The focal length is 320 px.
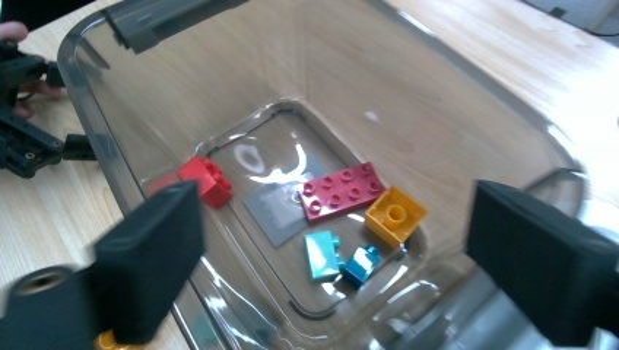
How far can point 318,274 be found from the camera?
0.725ft

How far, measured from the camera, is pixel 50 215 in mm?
265

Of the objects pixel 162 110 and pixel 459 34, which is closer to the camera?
pixel 162 110

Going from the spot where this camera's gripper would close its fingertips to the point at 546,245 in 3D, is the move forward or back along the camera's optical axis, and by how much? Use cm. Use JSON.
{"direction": "back", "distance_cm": 4.8}

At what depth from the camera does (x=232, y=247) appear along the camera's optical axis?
0.802 ft

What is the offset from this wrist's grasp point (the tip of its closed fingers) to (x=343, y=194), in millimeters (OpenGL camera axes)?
(18, -9, -132)

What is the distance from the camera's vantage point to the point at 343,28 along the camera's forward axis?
21.1 centimetres

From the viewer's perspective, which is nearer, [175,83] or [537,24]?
[175,83]

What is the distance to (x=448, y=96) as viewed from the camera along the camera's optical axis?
170 millimetres

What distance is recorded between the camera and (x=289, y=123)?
29.7 cm

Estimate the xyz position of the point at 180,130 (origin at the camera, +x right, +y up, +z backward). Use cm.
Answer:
(-10.8, 3.7, -26.7)

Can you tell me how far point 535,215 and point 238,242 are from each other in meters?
0.210

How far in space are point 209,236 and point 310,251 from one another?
0.269 ft

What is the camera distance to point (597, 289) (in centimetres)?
5.8

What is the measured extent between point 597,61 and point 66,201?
1.701ft

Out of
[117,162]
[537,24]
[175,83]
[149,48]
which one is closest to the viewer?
[117,162]

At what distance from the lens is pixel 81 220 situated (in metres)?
0.261

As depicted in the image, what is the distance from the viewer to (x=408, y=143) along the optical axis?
229 mm

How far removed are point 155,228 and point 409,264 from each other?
20.4 cm

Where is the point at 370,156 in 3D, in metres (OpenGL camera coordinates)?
(0.053, 0.015, -0.274)

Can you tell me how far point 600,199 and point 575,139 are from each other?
0.057 metres

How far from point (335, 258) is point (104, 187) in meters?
0.209

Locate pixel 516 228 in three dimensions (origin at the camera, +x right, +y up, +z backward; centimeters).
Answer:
(4.7, -1.2, -7.2)

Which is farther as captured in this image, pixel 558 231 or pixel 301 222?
pixel 301 222

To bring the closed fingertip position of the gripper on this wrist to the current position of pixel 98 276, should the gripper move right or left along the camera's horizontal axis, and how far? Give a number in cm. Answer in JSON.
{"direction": "left", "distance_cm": 4.8}

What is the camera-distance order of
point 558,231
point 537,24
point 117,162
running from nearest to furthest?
1. point 558,231
2. point 117,162
3. point 537,24

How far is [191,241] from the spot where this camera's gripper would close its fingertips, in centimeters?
5.0
